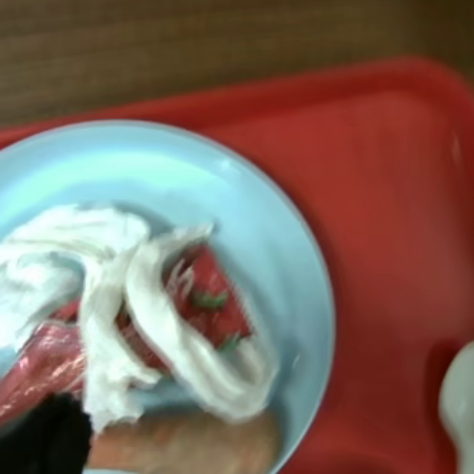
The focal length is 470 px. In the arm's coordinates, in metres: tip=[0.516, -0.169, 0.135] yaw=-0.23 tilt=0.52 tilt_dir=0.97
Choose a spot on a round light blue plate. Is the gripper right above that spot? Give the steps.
Round light blue plate: at (136, 165)
Spot straight below the gripper: (247, 335)
Offset right in the picture ~ -0.050 m
Offset up in the picture ~ 0.077 m
Picture right, in the arm's axes = (cos(yaw), sin(yaw)) = (cos(-0.23), sin(-0.23)) = (0.974, -0.228)
Picture up, in the arm's axes = (-sin(yaw), cos(yaw)) = (0.228, 0.974)
Move = offset right * picture right + offset up * picture up = -0.050 * (0.974, -0.228) + 0.077 * (0.228, 0.974) = (-0.031, 0.086) m
New position = tip + move = (0.516, -0.169) + (-0.031, 0.086) = (0.485, -0.083) m
Distance to move = sqrt((-0.031)**2 + 0.086**2) = 0.091 m
Lined up (within 0.02 m)? 0.091 >= 0.02, so no
